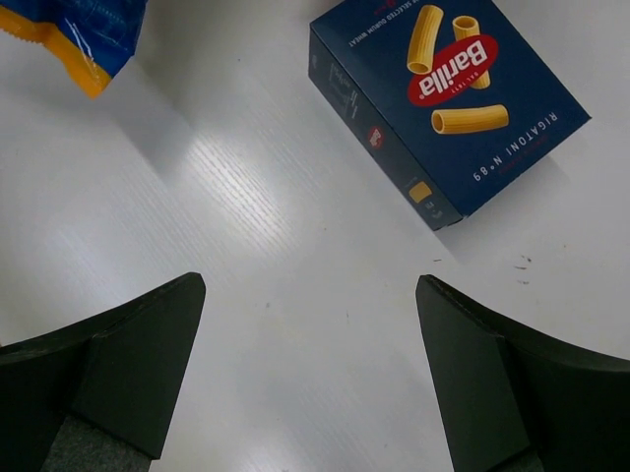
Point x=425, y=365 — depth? The camera is separated from point x=425, y=365 by 34.4 centimetres.
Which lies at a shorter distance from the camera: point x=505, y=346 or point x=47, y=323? Looking at point x=505, y=346 and point x=47, y=323, the camera sits closer to point x=505, y=346.
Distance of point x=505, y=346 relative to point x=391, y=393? The distance of point x=391, y=393 from point x=505, y=346 is about 28.6 centimetres.
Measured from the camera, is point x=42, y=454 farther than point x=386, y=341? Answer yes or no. no
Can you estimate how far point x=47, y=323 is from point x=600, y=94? Taking depth into account, point x=600, y=94 and point x=47, y=323 are 56.8 centimetres apart.
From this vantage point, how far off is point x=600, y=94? From the lens, point x=600, y=94 is about 39.0 centimetres away.
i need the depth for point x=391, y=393 The camera sees point x=391, y=393 at a depth of 33.9 centimetres.
